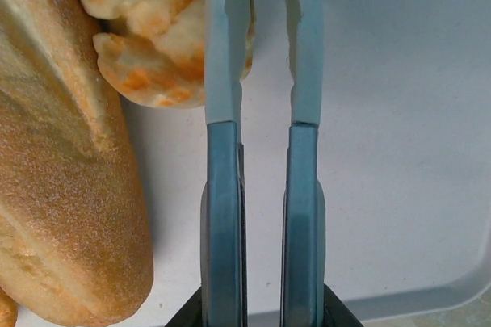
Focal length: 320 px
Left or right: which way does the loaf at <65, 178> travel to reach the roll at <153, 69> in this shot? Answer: right
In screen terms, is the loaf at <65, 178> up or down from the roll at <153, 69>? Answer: down
